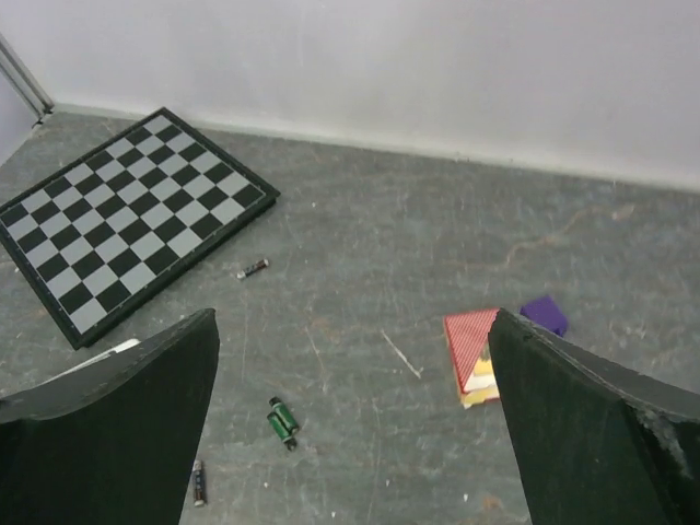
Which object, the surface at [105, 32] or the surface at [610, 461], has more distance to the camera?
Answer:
surface at [105, 32]
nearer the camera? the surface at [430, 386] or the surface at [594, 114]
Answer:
surface at [430, 386]
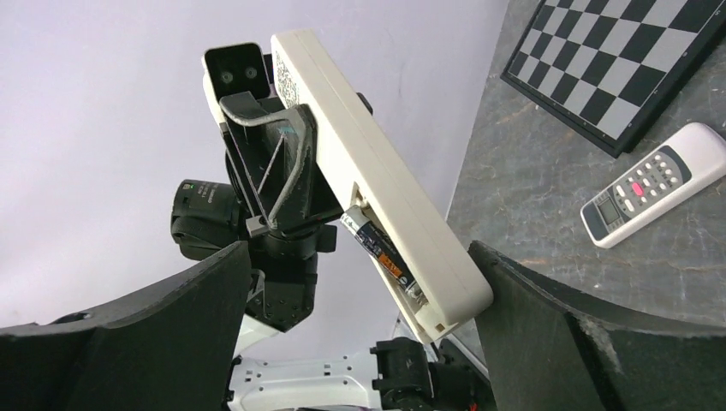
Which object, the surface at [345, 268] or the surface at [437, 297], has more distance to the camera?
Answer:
surface at [345, 268]
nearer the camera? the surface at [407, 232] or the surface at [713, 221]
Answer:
surface at [407, 232]
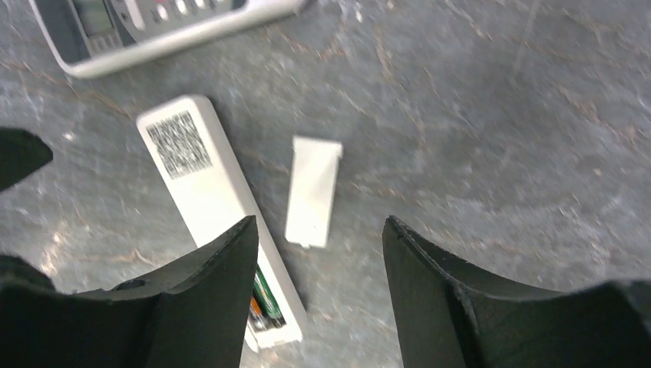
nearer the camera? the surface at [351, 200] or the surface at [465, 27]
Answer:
surface at [465, 27]
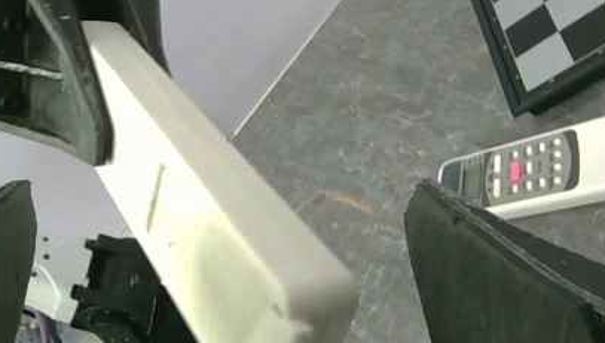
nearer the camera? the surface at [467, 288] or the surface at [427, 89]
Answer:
surface at [467, 288]
